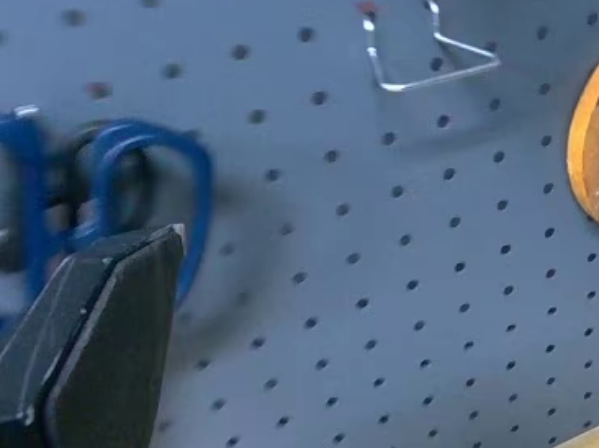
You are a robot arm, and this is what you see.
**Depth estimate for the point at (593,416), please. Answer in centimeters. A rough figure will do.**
37

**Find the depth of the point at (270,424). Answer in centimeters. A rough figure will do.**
31

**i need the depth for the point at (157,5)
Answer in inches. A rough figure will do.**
8

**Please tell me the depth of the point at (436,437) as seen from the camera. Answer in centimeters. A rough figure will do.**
34

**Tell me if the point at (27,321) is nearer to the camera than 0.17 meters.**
Yes

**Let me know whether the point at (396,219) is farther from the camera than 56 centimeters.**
No

